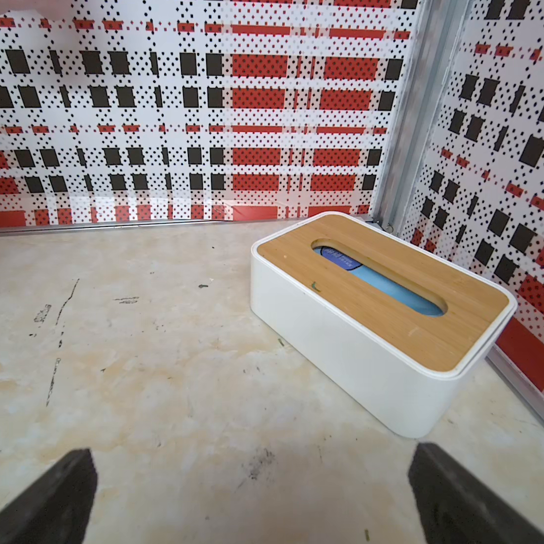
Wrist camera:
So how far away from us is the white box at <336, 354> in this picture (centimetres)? About 24.0 cm from the camera.
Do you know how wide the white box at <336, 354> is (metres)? That'd be about 0.179 m.
